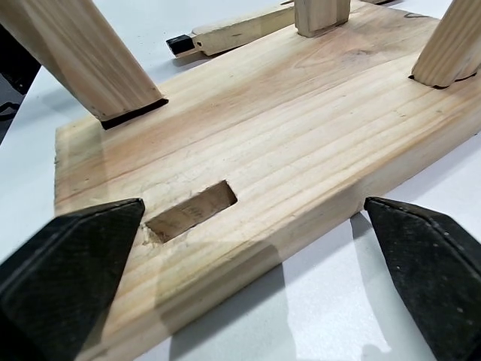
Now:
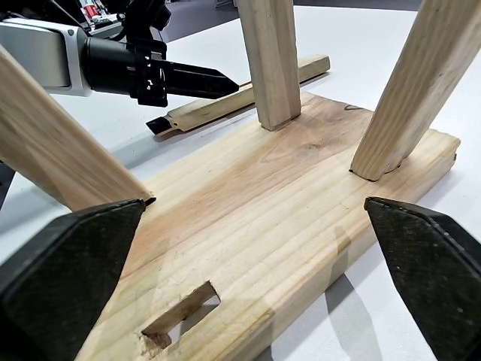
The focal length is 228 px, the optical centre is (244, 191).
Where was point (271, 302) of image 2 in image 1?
[298, 205]
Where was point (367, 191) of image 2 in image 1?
[431, 98]
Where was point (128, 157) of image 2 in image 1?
hidden
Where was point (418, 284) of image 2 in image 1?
on the gripper
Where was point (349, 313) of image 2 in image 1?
hidden
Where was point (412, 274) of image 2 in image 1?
on the gripper
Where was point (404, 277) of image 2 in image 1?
on the gripper
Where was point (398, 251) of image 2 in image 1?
on the gripper
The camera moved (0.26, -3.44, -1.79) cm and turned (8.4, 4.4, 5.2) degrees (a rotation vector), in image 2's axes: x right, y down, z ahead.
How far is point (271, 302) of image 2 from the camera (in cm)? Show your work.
Same point in image 1: (298, 205)
Lens distortion: small
Corrected for the turn = (298, 205) rotated by (-8.4, -4.4, -5.2) degrees = (283, 234)
Disparity in y = 234 - 302 = -68 px
Pixels from centre = 234 - 191 = 43 px
Depth = (focal length × move down - pixels from centre × move ahead) / disparity = (228 × (-3.44) - 43 × (-1.79)) / (-68) = (-784.32 - (-76.97)) / (-68) = -707.35 / (-68) = 10.4 cm
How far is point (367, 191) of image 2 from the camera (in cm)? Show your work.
Same point in image 1: (431, 98)
Lens distortion: small
Corrected for the turn = (431, 98) rotated by (-8.4, -4.4, -5.2) degrees = (389, 125)
Disparity in y = 125 - 191 = -66 px
Pixels from centre = 125 - 191 = -66 px
Depth = (focal length × move down - pixels from centre × move ahead) / disparity = (228 × (-3.44) - (-66) × (-1.79)) / (-66) = (-784.32 - 118.14) / (-66) = -902.46 / (-66) = 13.7 cm
